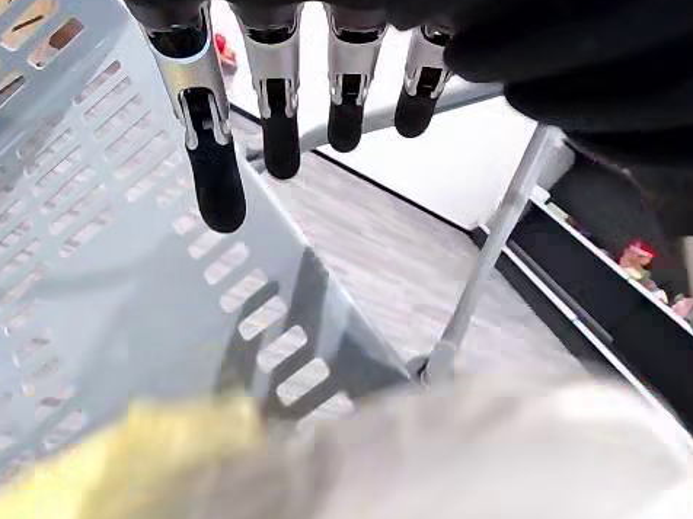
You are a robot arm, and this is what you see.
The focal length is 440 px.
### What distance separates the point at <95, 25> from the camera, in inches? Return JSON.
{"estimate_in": 9.5}

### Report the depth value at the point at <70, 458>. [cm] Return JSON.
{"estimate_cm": 14.8}

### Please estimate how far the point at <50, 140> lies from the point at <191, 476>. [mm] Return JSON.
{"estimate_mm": 219}

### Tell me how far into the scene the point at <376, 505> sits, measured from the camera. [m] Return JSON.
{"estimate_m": 0.120}

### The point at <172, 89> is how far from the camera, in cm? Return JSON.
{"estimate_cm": 11.6}

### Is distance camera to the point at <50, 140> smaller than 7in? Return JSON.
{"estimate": false}

